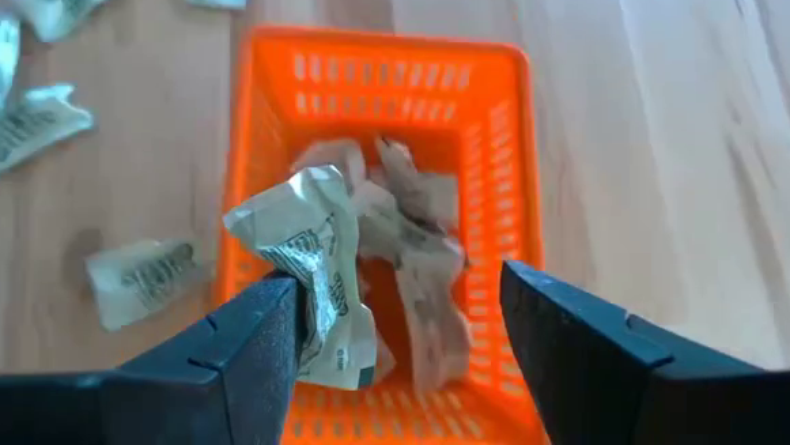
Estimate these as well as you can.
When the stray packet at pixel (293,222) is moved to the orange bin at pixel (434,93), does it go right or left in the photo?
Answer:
right
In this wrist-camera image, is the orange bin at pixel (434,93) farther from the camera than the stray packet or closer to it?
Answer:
farther
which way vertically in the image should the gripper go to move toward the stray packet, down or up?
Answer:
up
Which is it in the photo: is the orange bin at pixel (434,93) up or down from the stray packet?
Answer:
up
